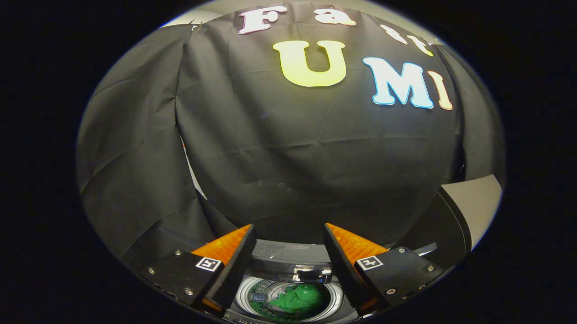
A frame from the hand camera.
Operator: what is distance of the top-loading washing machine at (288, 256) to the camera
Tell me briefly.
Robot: The top-loading washing machine at (288, 256) sits about 295 millimetres away.
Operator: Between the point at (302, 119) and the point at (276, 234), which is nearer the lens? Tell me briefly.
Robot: The point at (302, 119), I think.
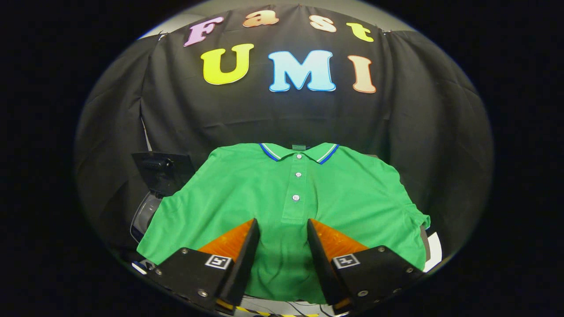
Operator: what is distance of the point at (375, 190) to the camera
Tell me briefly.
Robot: The point at (375, 190) sits about 198 millimetres away.
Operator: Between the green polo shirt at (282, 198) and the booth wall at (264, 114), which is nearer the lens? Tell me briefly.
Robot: The green polo shirt, I think.
